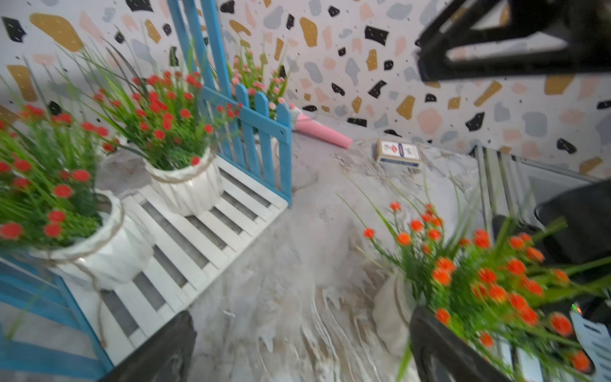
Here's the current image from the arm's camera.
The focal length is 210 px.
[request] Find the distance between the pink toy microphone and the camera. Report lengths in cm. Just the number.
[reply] 48.9
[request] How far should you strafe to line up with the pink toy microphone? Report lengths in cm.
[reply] right: 0.4
